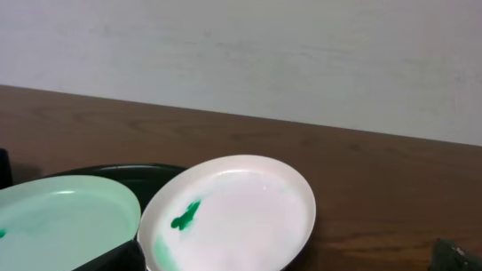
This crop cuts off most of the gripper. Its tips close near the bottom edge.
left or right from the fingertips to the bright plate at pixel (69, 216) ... Left.
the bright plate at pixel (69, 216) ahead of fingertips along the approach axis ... 19.4cm.
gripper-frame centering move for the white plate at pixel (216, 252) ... Left 6.8cm / down 13.8cm.
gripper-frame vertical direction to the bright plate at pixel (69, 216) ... Down.
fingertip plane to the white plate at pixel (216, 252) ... 15.6cm.
